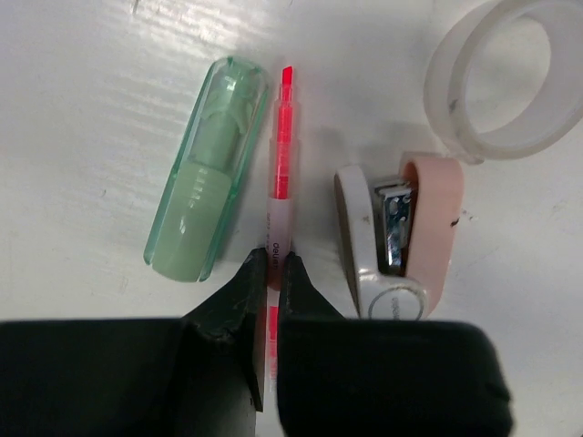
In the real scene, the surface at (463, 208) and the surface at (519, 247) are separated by 34 mm, point to point.
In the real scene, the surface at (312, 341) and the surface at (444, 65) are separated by 114 mm, point to point.
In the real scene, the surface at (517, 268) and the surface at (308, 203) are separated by 100 mm, point to point.
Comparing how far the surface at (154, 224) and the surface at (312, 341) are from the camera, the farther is the surface at (154, 224).
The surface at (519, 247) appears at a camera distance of 154 mm.
